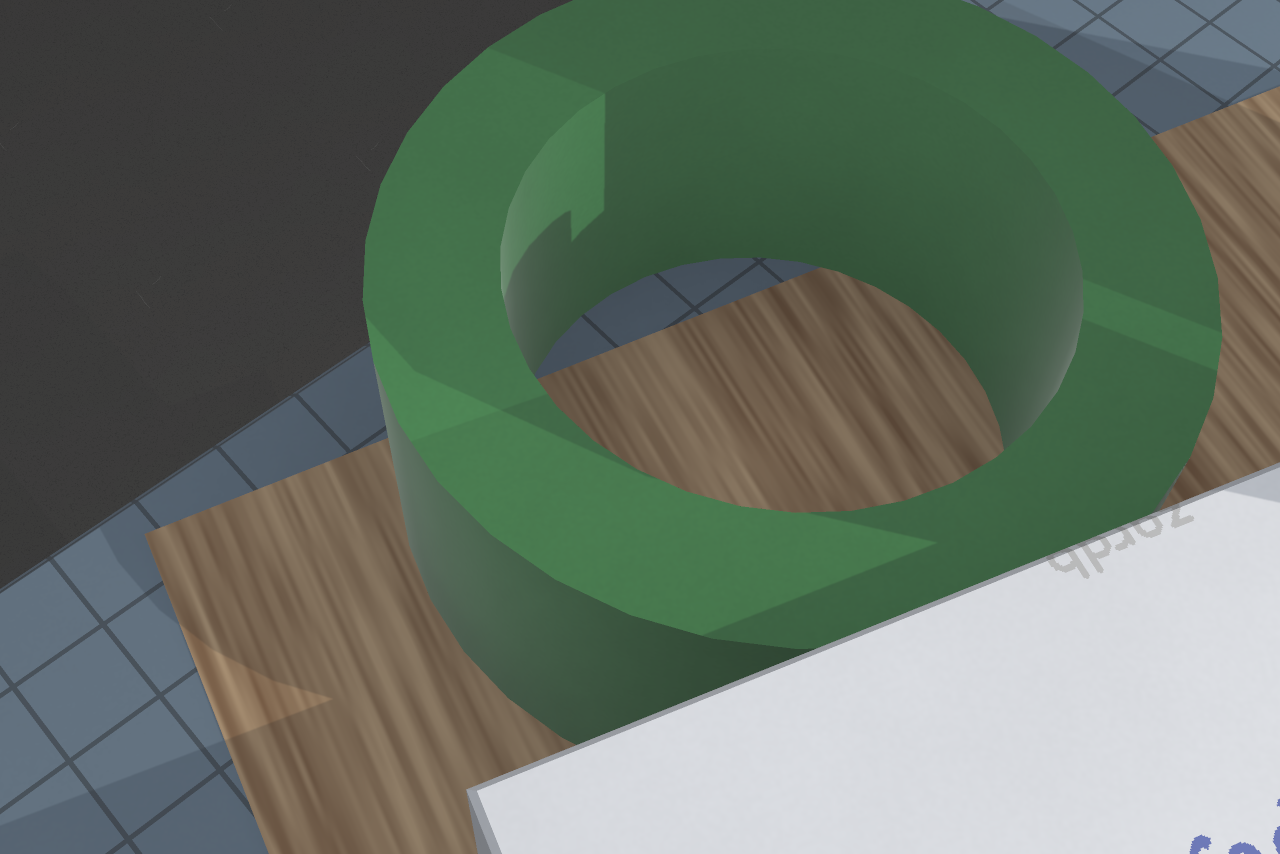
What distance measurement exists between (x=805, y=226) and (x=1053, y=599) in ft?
0.387

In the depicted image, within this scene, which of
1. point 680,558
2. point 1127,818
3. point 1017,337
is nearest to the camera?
point 1127,818

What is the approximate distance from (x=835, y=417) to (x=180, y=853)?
11.6 centimetres

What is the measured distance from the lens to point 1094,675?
161 mm

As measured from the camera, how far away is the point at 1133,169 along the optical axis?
9.00 inches

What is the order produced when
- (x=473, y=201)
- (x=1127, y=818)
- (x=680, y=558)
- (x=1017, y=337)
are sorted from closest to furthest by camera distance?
1. (x=1127, y=818)
2. (x=680, y=558)
3. (x=473, y=201)
4. (x=1017, y=337)

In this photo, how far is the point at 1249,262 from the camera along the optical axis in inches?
11.09

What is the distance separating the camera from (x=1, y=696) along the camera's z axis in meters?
0.235

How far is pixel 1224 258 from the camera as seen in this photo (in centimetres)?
28.2

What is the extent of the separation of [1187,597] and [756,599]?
0.160ft

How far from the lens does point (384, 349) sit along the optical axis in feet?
0.688

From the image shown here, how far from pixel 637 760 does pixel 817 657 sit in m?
0.020

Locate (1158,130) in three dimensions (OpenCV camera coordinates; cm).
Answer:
(9.2, -5.3, 29.8)

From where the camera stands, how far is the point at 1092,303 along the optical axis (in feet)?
0.709

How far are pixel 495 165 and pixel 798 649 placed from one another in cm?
8.0

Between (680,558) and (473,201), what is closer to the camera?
(680,558)

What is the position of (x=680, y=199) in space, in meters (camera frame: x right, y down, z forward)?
(0.006, -0.036, 0.264)

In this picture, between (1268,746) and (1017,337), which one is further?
(1017,337)

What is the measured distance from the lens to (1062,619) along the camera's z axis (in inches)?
6.47

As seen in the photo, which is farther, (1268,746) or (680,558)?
(680,558)

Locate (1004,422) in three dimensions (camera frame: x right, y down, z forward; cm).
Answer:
(5.6, -0.1, 26.0)

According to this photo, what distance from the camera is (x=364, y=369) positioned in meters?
0.266

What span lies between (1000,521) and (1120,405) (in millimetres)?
24
